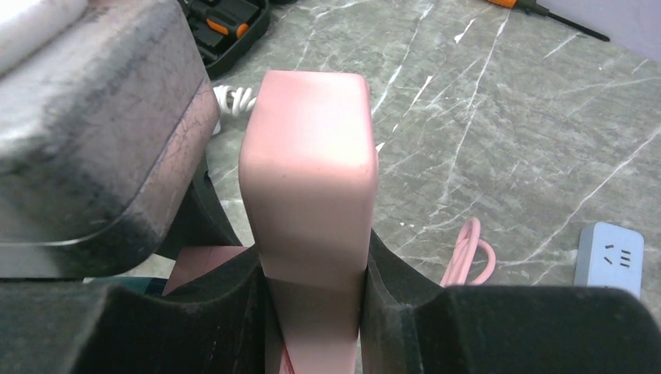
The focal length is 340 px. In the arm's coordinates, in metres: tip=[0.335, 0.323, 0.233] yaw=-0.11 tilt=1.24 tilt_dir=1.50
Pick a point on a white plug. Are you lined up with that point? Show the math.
White plug: pixel (611, 245)
Where the gripper would land if lowered vertically: (323, 227)
Offset right in the picture ≈ 0.250 m
Offset up in the picture ≈ 0.027 m, ignoring height (the point only appears below the landing spot because of the viewpoint)
Picture right, in the arm's axes = (cos(yaw), sin(yaw)) = (cos(-0.11), sin(-0.11)) = (0.994, -0.110)
Picture up, in the arm's axes = (-sin(yaw), cos(yaw)) = (0.110, 0.994)
Move = offset right · picture right + offset up · picture up = 0.250 · (0.994, -0.110) + 0.027 · (0.110, 0.994) = (0.251, -0.001) m
Goal = tip + move = (0.335, 0.323) + (0.251, -0.001) = (0.586, 0.322) m
Distance to move = √(0.251² + (-0.001)²) = 0.251 m
Lined up (within 0.02 m)? 0.251 ≥ 0.02, so no
